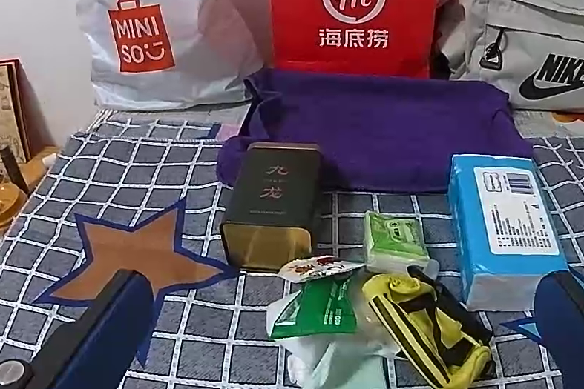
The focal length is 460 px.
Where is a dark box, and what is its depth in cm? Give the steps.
Location: (271, 206)
Opposite edges: (229, 201), (315, 211)
Span in pixels = √((315 - 229)² + (211 - 201)²) = 87 px
Actual span ≈ 7.7 cm
Depth = focal length × actual span / span in pixels = 460 × 7.7 / 87 = 40.7 cm
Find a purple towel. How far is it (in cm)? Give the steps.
Location: (383, 133)
Opposite edges: (242, 126), (521, 137)
Span in pixels = √((521 - 242)² + (137 - 126)²) = 279 px
Actual span ≈ 34.6 cm
Depth = focal length × actual span / span in pixels = 460 × 34.6 / 279 = 57.0 cm
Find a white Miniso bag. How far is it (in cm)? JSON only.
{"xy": [168, 42], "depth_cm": 53.6}
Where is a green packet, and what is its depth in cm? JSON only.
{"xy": [321, 307], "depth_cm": 29.7}
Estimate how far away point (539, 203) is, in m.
0.404
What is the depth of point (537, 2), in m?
0.602
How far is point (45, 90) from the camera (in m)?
0.785
